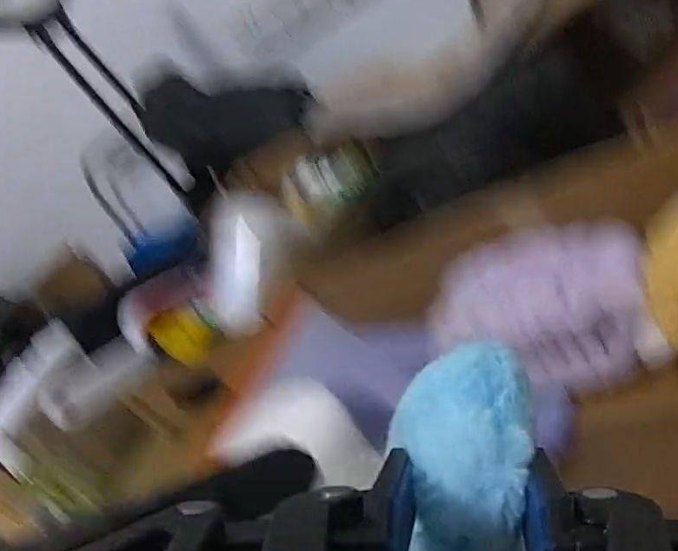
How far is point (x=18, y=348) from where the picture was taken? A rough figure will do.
About 142 centimeters

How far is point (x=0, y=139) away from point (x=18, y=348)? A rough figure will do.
About 48 centimeters

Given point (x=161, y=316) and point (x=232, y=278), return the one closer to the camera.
Point (x=232, y=278)

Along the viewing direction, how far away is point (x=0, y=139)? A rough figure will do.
About 128 centimeters

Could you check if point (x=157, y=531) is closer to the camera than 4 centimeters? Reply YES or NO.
NO

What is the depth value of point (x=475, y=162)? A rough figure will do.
About 36 centimeters

